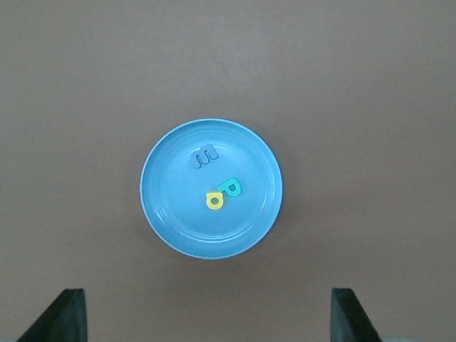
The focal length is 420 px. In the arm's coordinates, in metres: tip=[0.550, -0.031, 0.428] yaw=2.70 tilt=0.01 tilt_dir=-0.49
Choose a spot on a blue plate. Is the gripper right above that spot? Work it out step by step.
Blue plate: at (209, 181)
Spot straight below the gripper: (232, 158)
Offset right in the picture ≈ -0.033 m
Offset up in the picture ≈ -0.033 m
Picture right, in the arm's axes = (cos(yaw), sin(yaw)) = (cos(2.70), sin(2.70)) = (-0.904, 0.427)
Picture up, in the arm's axes = (-sin(yaw), cos(yaw)) = (-0.427, -0.904)
Move = offset right × picture right + offset up × picture up = -0.033 × (-0.904, 0.427) + (-0.033) × (-0.427, -0.904) = (0.044, 0.016) m
New position = tip + move = (0.550, -0.031) + (0.044, 0.016) = (0.594, -0.015) m
Distance to move = √(0.044² + 0.016²) = 0.047 m
Lined up (within 0.02 m)? 0.047 ≥ 0.02, so no
